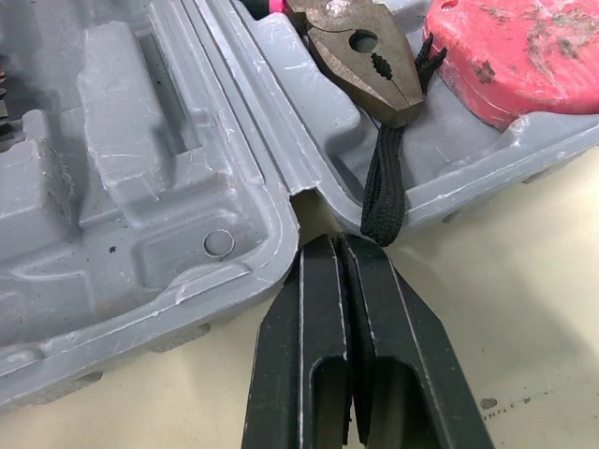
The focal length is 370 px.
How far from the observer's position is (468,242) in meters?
0.102

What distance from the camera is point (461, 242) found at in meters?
0.102

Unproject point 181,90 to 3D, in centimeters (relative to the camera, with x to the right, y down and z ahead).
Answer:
(-3.5, -3.9, 10.8)

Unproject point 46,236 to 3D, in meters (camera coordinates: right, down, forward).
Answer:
(-0.065, 0.003, 0.094)

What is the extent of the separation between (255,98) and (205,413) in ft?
0.273

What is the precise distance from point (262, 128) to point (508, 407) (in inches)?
3.66

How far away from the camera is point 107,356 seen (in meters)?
0.072

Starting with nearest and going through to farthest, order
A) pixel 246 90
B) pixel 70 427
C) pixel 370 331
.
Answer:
pixel 370 331 < pixel 70 427 < pixel 246 90

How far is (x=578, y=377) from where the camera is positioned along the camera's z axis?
0.290 ft

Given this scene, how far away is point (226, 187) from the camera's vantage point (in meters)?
0.099

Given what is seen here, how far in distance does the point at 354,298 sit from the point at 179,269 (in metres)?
0.047

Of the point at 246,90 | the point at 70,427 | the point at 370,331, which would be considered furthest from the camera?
the point at 246,90

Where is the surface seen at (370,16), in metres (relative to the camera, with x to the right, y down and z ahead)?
(0.024, -0.069, 0.121)

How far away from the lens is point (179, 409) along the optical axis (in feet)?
0.286

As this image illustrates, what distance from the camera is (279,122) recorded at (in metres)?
0.099

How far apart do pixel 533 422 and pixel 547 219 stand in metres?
0.054

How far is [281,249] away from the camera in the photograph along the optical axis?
0.263 feet

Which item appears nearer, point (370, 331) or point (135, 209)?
point (370, 331)

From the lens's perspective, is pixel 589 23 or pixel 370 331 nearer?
pixel 370 331

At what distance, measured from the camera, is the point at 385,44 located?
11.6 cm

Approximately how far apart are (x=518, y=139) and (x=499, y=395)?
6.5 cm

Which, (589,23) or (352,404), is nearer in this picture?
(352,404)

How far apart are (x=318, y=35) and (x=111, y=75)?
6.6 cm
